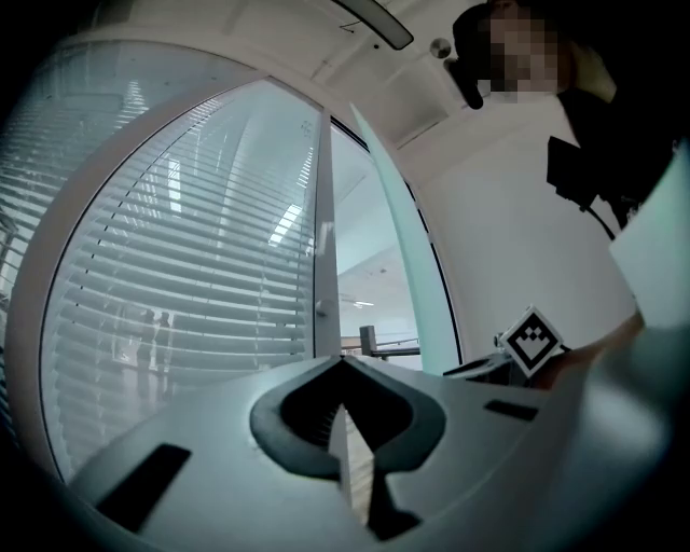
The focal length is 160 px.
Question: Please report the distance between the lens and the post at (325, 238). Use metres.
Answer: 0.335 m

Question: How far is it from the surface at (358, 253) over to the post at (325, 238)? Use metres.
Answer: 1.965 m

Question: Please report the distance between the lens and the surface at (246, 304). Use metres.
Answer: 0.212 m

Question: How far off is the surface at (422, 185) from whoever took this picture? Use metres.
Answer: 1.483 m

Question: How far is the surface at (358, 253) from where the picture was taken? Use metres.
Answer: 2.270 m

